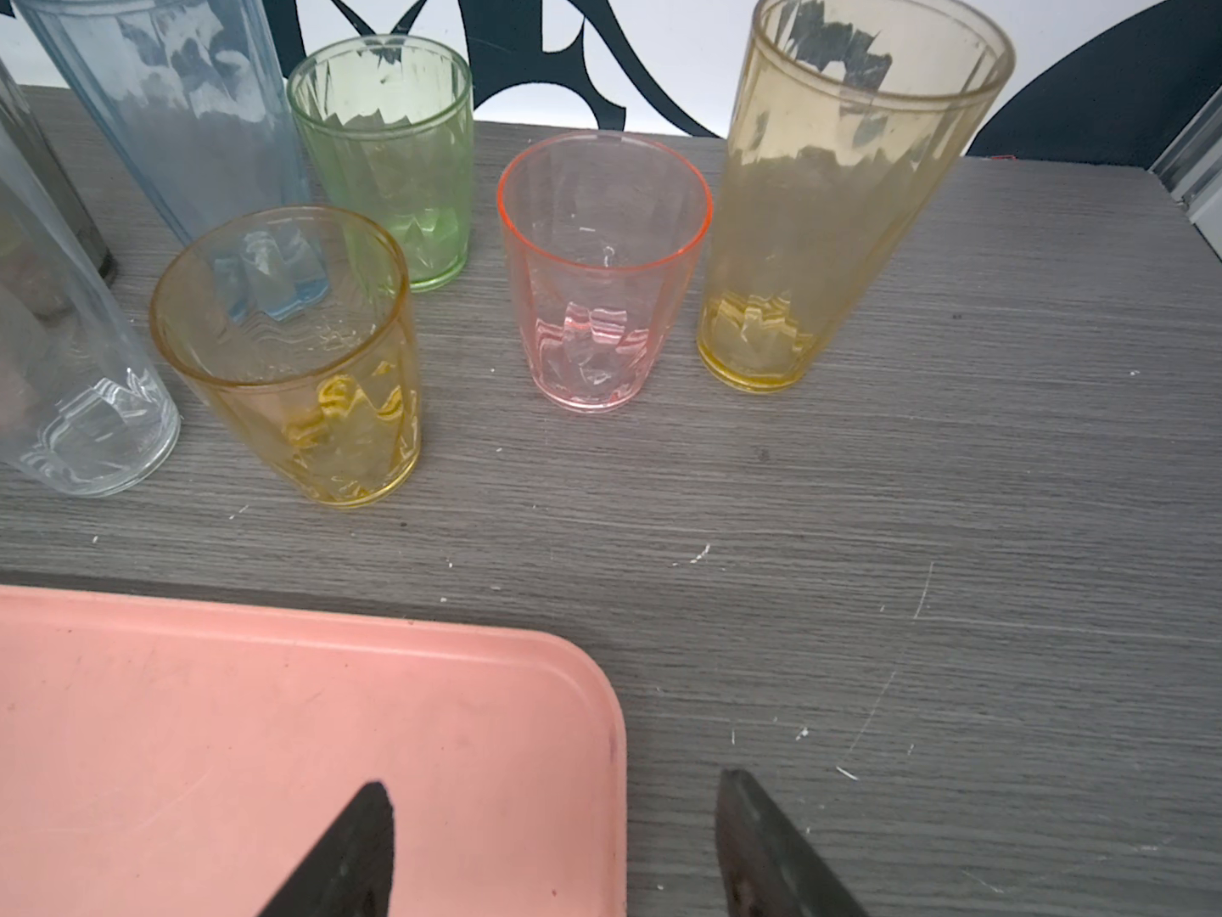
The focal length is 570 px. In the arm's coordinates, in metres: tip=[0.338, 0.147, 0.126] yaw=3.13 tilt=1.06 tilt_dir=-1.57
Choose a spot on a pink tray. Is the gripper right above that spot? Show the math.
Pink tray: at (68, 772)
Going straight down, the gripper lands at: (562, 839)
Error right in the image ≈ -0.171 m
Error up in the image ≈ 0.020 m
Image right, in the arm's axes = (cos(yaw), sin(yaw)) = (cos(3.13), sin(3.13)) = (-1.000, 0.012)
Image up, in the arm's axes = (-sin(yaw), cos(yaw)) = (-0.012, -1.000)
Move = error right × image right + error up × image up = -0.171 × (-1.000, 0.012) + 0.020 × (-0.012, -1.000) = (0.171, -0.022) m
Goal = tip + move = (0.338, 0.147) + (0.171, -0.022) = (0.509, 0.125) m
Distance to move = √(0.171² + (-0.022)²) = 0.172 m
Lined up (within 0.02 m)? 0.172 ≥ 0.02, so no
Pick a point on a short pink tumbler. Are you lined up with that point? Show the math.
Short pink tumbler: at (600, 290)
Going straight down, the gripper lands at: (562, 839)
Error right in the image ≈ 0.017 m
Error up in the image ≈ 0.160 m
Image right, in the arm's axes = (cos(yaw), sin(yaw)) = (cos(3.13), sin(3.13)) = (-1.000, 0.012)
Image up, in the arm's axes = (-sin(yaw), cos(yaw)) = (-0.012, -1.000)
Move = error right × image right + error up × image up = 0.017 × (-1.000, 0.012) + 0.160 × (-0.012, -1.000) = (-0.019, -0.160) m
Goal = tip + move = (0.338, 0.147) + (-0.019, -0.160) = (0.319, -0.013) m
Distance to move = √((-0.019)² + (-0.160)²) = 0.161 m
Lined up (within 0.02 m)? 0.161 ≥ 0.02, so no
